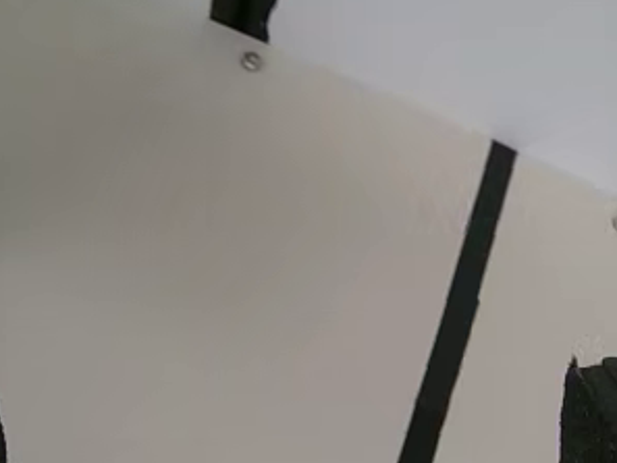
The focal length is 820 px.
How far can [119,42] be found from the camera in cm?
50.8

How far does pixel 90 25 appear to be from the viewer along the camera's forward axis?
510 millimetres

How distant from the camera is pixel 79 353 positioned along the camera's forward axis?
16.22 inches

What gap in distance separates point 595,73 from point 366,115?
0.137 m

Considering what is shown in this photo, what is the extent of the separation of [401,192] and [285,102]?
90mm

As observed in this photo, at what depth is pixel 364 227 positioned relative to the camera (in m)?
0.481

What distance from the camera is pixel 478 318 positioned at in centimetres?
46.7

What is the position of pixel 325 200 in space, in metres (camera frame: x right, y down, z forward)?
(0.010, -0.017, 0.484)

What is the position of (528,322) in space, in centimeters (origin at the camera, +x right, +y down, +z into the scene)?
(12.9, 5.4, 47.3)

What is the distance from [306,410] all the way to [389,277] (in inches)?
3.73

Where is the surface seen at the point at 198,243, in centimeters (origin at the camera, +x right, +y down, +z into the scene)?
(-6.0, 0.8, 45.4)

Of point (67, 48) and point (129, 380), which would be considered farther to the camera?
point (67, 48)

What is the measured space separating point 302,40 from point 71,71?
0.139 meters

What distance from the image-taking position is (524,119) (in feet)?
1.670

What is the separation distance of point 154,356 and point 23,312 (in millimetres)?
69

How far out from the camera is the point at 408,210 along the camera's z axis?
0.492 m

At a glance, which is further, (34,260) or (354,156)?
(354,156)

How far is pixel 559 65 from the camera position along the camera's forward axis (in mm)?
467

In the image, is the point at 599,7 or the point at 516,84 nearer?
the point at 599,7

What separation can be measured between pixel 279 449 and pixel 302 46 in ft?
0.828

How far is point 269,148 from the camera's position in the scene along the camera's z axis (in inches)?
19.42
